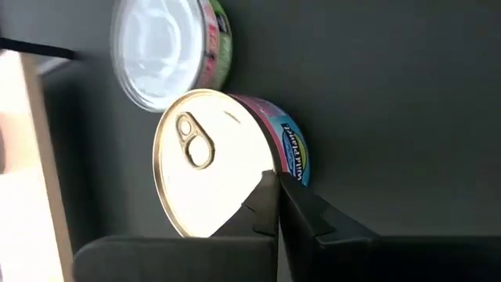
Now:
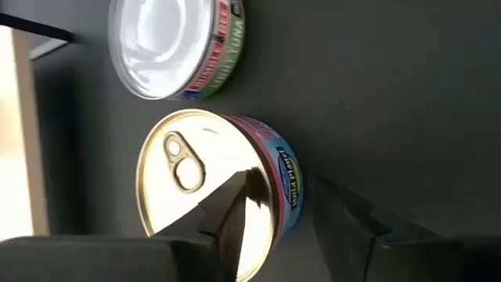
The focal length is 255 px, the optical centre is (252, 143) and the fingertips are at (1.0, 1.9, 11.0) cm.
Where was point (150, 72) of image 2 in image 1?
[152, 84]
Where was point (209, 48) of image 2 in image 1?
[203, 64]
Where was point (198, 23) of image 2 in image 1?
[192, 44]
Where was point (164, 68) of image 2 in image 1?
[165, 81]
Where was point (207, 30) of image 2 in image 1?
[200, 49]
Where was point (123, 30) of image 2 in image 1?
[124, 48]
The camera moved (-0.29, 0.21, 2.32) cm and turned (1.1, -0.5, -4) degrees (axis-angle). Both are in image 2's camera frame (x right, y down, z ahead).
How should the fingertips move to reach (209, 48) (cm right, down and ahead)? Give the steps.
Same point in image 1: (203, 64)
Lens distortion: small
Without the rotation = (203, 64) rotated by (-1.1, 0.5, 4) degrees = (211, 66)
Shift in y = 66 − 48 = 18 px
Pixels from centre = 66 − 143 = -77 px
Depth = (focal length × move down − pixels from centre × move ahead) ÷ shift = (255 × 0.21 − (-77) × 2.32) ÷ 18 = (53.55 − (-178.64)) ÷ 18 = 232.19 ÷ 18 = 12.9 cm
Right of the camera = (x − centre x) × depth ÷ focal length = (209 − 252) × 12.9 ÷ 255 = -2.2 cm
Down from the camera = (y − centre y) × depth ÷ focal length = (48 − 143) × 12.9 ÷ 255 = -4.8 cm
From the fingertips = (right, down, depth) − fingertips = (-2.2, -4.8, 12.9) − (1.0, 1.9, 11.0) = (-3.2, -6.7, 1.9) cm
Would closing now pinch that exact spot? no
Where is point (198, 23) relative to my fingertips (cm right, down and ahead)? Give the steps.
Same point in image 1: (192, 44)
Lens distortion: small
Without the rotation = (192, 44) rotated by (-1.1, 0.5, 4) degrees = (202, 46)
Shift in y = 46 − 23 = 23 px
Pixels from centre = 46 − 143 = -97 px
Depth = (focal length × move down − pixels from centre × move ahead) ÷ shift = (255 × 0.21 − (-97) × 2.32) ÷ 23 = (53.55 − (-225.04)) ÷ 23 = 278.59 ÷ 23 = 12.1 cm
Right of the camera = (x − centre x) × depth ÷ focal length = (198 − 252) × 12.1 ÷ 255 = -2.6 cm
Down from the camera = (y − centre y) × depth ÷ focal length = (23 − 143) × 12.1 ÷ 255 = -5.7 cm
From the fingertips = (right, down, depth) − fingertips = (-2.6, -5.7, 12.1) − (1.0, 1.9, 11.0) = (-3.6, -7.6, 1.1) cm
Would closing now pinch that exact spot? no
